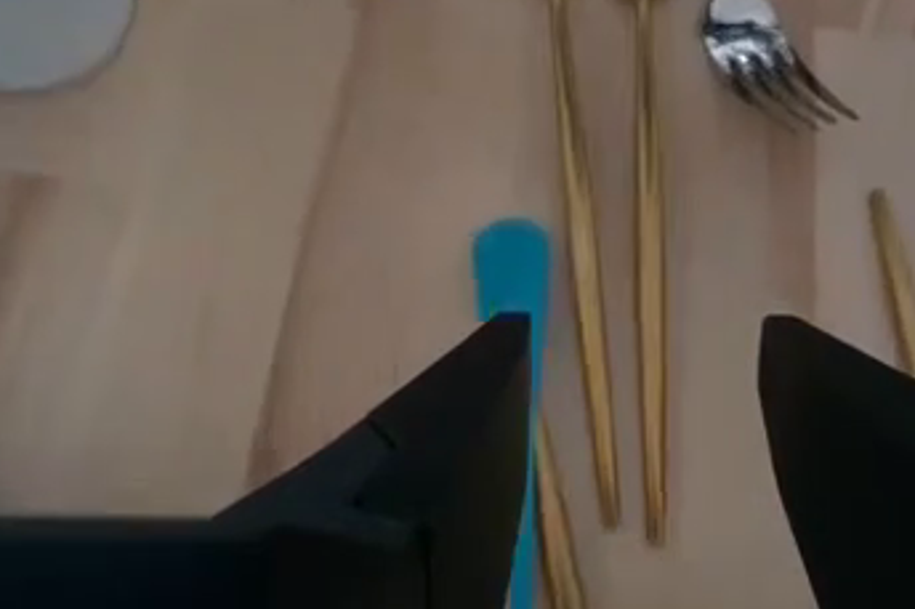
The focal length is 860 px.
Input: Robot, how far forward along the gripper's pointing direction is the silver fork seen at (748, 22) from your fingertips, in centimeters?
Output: It's 17.1cm.
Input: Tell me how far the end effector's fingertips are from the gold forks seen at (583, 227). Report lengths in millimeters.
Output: About 126mm.
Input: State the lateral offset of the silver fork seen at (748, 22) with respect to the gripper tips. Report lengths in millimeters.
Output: 40mm to the right, approximately.
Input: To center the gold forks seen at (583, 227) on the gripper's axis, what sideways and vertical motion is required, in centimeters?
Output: Move the gripper 1.0cm to the left and 2.9cm down.
